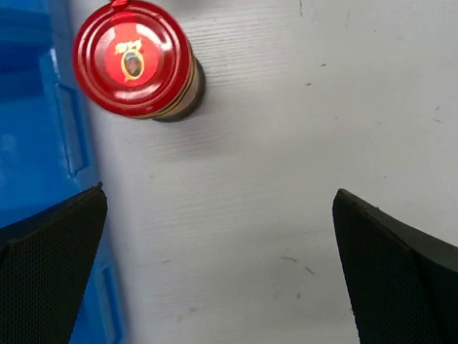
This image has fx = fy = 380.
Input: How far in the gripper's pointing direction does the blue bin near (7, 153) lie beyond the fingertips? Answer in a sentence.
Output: Depth-wise, along the approach, the blue bin near (7, 153) lies in front of the fingers by 5.5 inches.
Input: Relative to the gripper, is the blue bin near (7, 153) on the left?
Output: Yes
